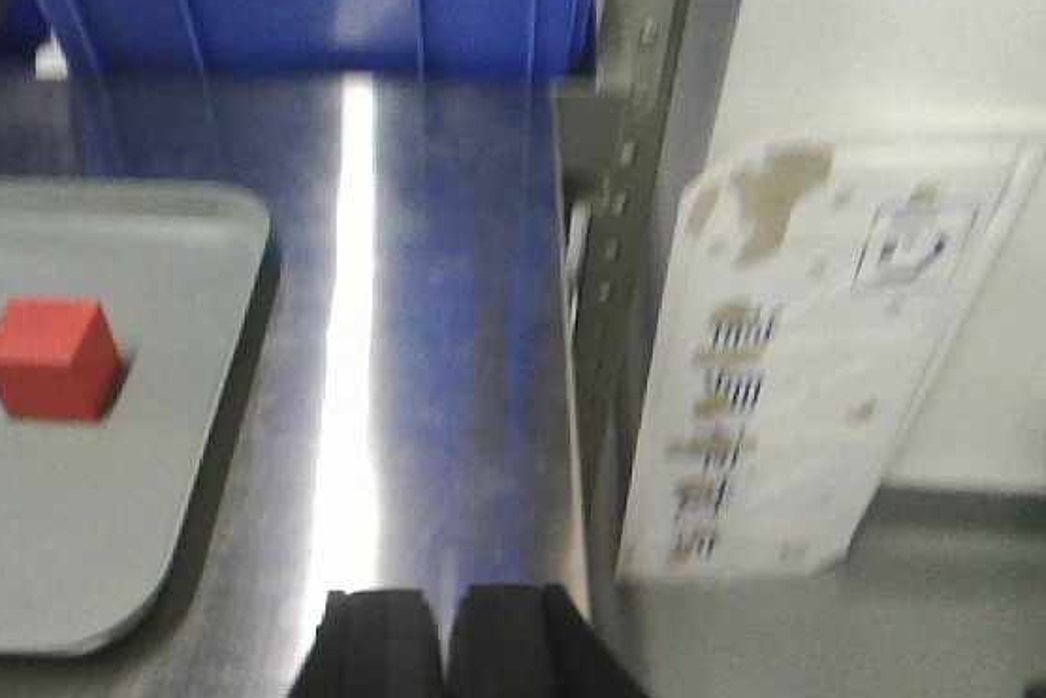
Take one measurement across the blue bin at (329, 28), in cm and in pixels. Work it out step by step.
Real size ≈ 31.3 cm
Edges: (51, 28), (586, 28)
Size in the image = 586 - 51 = 535 px
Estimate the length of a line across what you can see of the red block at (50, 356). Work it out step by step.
Real size ≈ 4.5 cm
Edges: (50, 298), (50, 416)
Size in the image = 416 - 298 = 118 px
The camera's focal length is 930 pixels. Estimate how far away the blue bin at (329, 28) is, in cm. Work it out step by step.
Depth = focal length * real size / size in the image = 930 * 31.3 / 535 = 54.4 cm
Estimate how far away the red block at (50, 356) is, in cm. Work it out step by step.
Depth = focal length * real size / size in the image = 930 * 4.5 / 118 = 35.5 cm
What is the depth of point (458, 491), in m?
0.34
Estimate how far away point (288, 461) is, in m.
0.35
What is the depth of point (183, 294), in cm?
41.2
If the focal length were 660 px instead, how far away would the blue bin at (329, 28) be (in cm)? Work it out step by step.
Depth = focal length * real size / size in the image = 660 * 31.3 / 535 = 38.6 cm
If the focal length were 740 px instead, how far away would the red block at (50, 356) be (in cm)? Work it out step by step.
Depth = focal length * real size / size in the image = 740 * 4.5 / 118 = 28.2 cm
